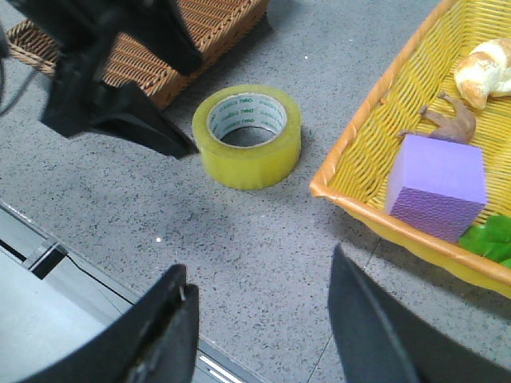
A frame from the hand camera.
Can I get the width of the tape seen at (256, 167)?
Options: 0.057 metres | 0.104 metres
0.104 metres
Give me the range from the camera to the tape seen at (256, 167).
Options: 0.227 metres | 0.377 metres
0.377 metres
